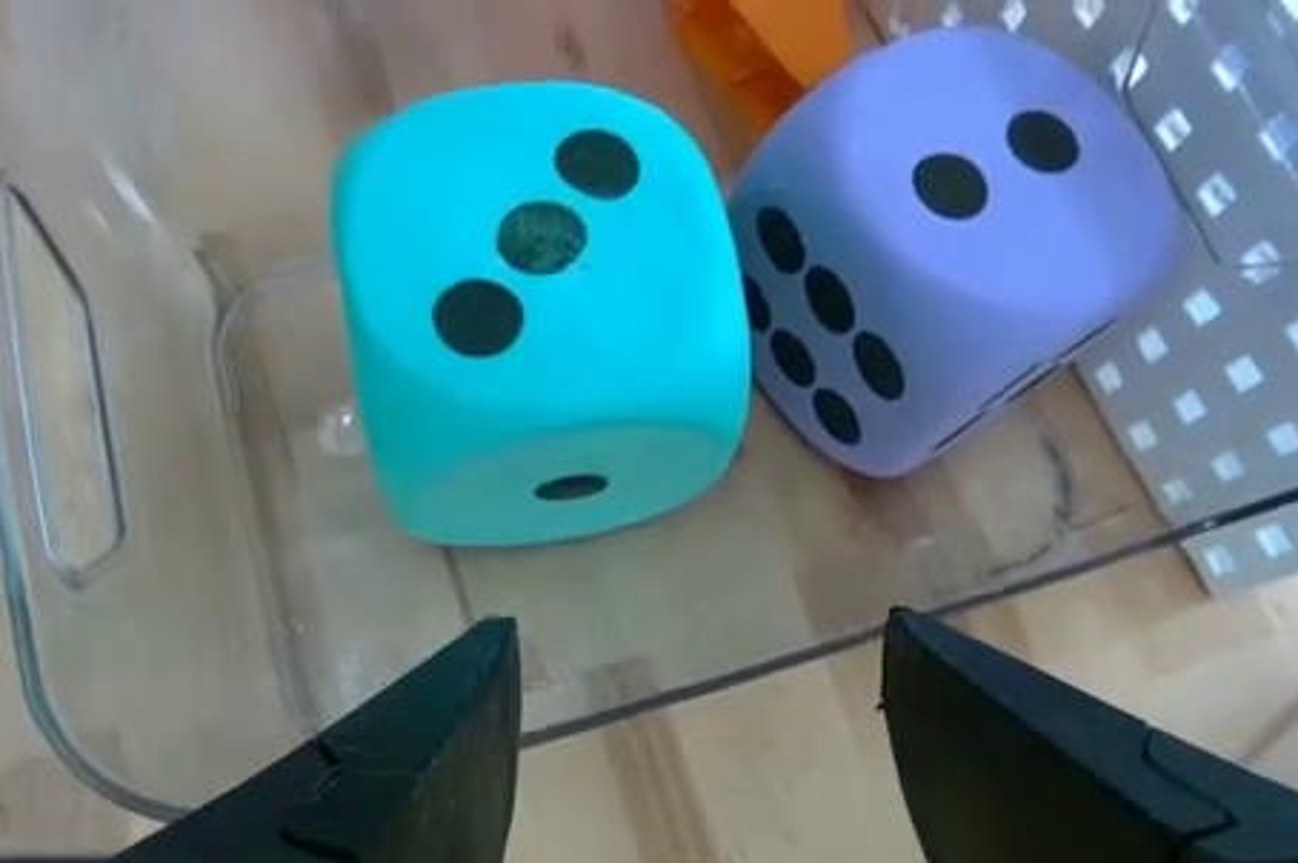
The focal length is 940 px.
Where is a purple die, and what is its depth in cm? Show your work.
Location: (959, 224)
Opposite edges: (819, 86), (1042, 376)
Span in the image = √((1042 − 819)² + (376 − 86)²) = 366 px
True span ≈ 8.1 cm
Distance from the camera = focal length × true span ÷ span in the image = 940 × 8.1 ÷ 366 = 20.8 cm
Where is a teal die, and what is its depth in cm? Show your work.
Location: (533, 238)
Opposite edges: (354, 340), (738, 279)
Span in the image = √((738 − 354)² + (340 − 279)²) = 389 px
True span ≈ 7.6 cm
Distance from the camera = focal length × true span ÷ span in the image = 940 × 7.6 ÷ 389 = 18.4 cm
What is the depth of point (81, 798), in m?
0.220
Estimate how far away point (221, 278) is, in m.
0.265
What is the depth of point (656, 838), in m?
0.232
